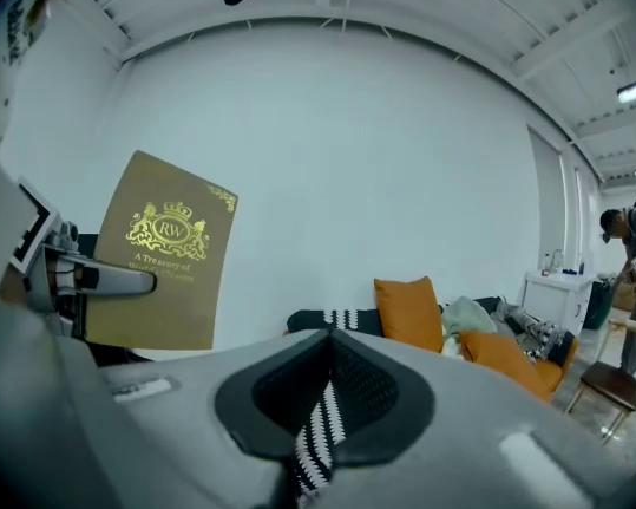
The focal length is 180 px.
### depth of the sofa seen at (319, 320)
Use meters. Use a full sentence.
The camera is separated from the sofa seen at (319, 320) by 0.895 meters.

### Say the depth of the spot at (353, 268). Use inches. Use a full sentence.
From the lens, the spot at (353, 268) is about 37.0 inches away.

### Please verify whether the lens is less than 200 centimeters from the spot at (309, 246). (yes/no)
Yes.

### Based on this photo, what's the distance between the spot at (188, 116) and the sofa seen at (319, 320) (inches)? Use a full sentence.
The real-world distance between the spot at (188, 116) and the sofa seen at (319, 320) is approximately 58.8 inches.

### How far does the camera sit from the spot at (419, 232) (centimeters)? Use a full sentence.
From the lens, the spot at (419, 232) is about 92.8 centimeters away.

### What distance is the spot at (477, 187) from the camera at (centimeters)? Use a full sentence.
The estimated depth of the spot at (477, 187) from the camera is 90.6 centimeters.

